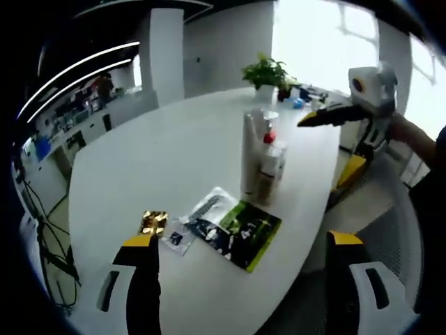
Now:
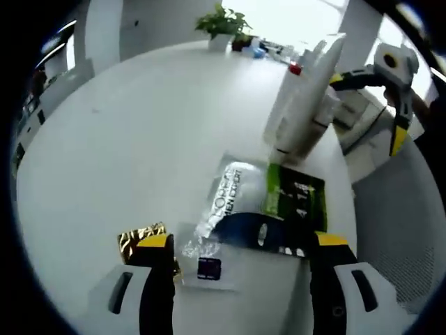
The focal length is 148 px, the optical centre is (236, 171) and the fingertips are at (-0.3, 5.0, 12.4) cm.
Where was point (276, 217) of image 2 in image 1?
[224, 230]
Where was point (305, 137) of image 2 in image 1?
[259, 184]
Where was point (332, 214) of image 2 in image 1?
[275, 245]
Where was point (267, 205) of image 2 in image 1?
[222, 221]
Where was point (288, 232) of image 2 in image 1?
[227, 240]
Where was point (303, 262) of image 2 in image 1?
[228, 261]
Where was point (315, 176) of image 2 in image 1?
[274, 215]
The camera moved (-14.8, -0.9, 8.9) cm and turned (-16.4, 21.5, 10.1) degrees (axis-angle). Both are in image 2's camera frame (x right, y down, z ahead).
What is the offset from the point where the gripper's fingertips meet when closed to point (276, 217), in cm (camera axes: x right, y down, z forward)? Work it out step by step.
Same point in image 1: (224, 230)
Lens distortion: small
Without the rotation = (224, 230) rotated by (16.4, -21.5, -10.1) degrees = (174, 194)
Disparity in x = 174 - 276 = -102 px
Pixels from centre = 174 - 236 = -62 px
Depth = (focal length * move right - pixels from centre * move ahead) / disparity = (148 * (-14.8) - (-62) * 8.9) / (-102) = (-2190.4 - (-551.8)) / (-102) = -1638.6 / (-102) = 16.1 cm
Right of the camera: about 4.6 cm
Down from the camera: about 5.3 cm
Offset = (right, down, depth) - fingertips = (4.6, 5.3, 16.1) - (-0.3, 5.0, 12.4) = (4.9, 0.3, 3.7) cm
Between the fingers? no
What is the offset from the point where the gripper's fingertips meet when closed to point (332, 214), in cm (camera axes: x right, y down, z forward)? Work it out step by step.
Same point in image 1: (275, 245)
Lens distortion: too large to triangulate
Depth by eye: about 17.4 cm
Right of the camera: about 13.8 cm
Down from the camera: about 6.2 cm
Offset = (right, down, depth) - fingertips = (13.8, 6.2, 17.4) - (-0.3, 5.0, 12.4) = (14.1, 1.2, 5.0) cm
Between the fingers? no
